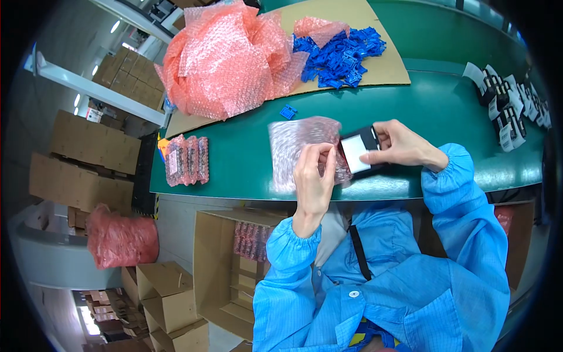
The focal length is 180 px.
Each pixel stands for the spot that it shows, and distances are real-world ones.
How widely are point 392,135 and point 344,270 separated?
391 mm

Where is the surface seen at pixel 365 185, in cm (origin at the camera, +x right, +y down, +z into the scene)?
(16.6, 2.2, 32.5)

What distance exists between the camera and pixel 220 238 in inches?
34.00

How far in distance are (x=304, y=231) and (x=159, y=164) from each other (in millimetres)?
670

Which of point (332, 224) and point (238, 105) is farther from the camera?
point (332, 224)

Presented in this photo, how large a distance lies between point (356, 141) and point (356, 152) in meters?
0.02

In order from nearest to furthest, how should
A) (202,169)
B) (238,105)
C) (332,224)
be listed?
1. (238,105)
2. (202,169)
3. (332,224)

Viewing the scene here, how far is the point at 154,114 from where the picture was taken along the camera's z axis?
1.967 feet

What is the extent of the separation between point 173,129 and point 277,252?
0.60m

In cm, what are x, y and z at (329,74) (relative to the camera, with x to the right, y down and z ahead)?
(11.5, -23.2, 36.5)

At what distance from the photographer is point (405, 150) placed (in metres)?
0.21

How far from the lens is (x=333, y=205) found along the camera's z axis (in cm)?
61.2

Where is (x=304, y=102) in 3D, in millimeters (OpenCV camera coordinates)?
(59, -174, 410)

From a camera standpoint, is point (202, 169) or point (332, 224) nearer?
point (202, 169)

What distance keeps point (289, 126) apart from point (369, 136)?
0.16 meters

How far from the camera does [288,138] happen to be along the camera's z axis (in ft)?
1.18

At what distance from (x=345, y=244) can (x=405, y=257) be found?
199 mm

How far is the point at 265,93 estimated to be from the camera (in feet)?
1.40

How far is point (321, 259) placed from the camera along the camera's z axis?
0.51 m

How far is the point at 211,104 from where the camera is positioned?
43.7 cm

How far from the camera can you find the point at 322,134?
12.45 inches

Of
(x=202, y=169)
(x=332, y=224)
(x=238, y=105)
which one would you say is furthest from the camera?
(x=332, y=224)

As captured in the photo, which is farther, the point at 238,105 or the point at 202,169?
the point at 202,169
